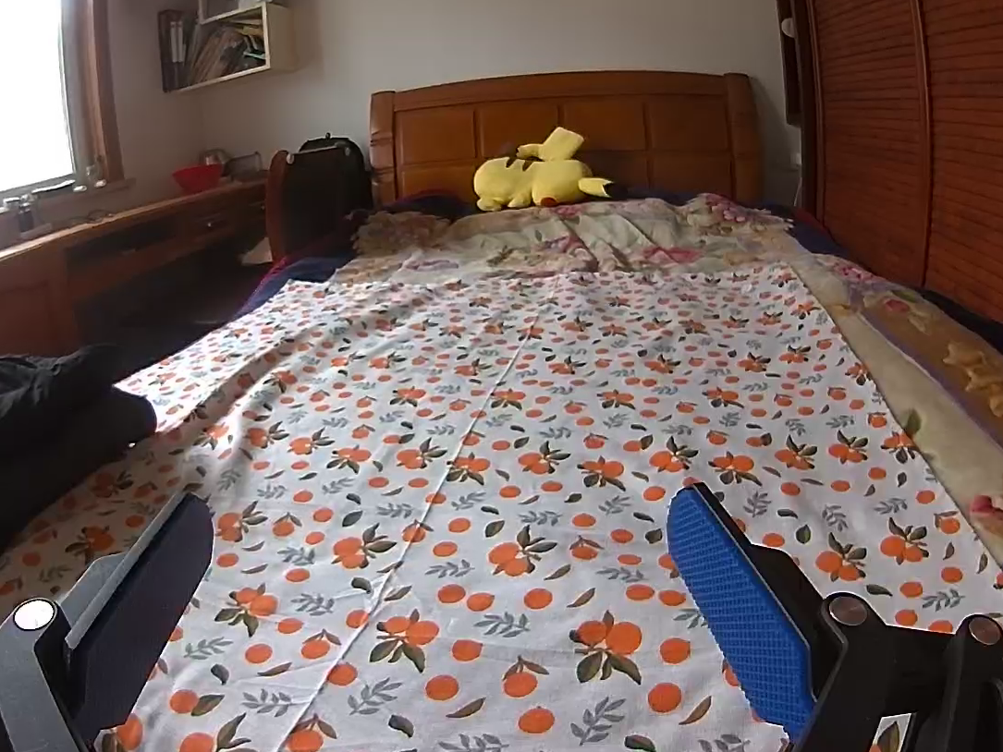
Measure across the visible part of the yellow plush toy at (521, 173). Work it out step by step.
Physical size ≈ 37.5 cm
Edge pixels: (474, 183), (581, 161)
Apparent size = sqrt((581 - 474)^2 + (183 - 161)^2) = 109 px
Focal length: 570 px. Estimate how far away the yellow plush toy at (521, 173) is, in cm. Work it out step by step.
Depth = focal length * physical size / apparent size = 570 * 37.5 / 109 = 196.1 cm
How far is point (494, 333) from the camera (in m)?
0.97
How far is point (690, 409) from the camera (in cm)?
63.5
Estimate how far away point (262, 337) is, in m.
1.09
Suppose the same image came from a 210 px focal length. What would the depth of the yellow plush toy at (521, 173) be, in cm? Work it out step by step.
Depth = focal length * physical size / apparent size = 210 * 37.5 / 109 = 72.2 cm
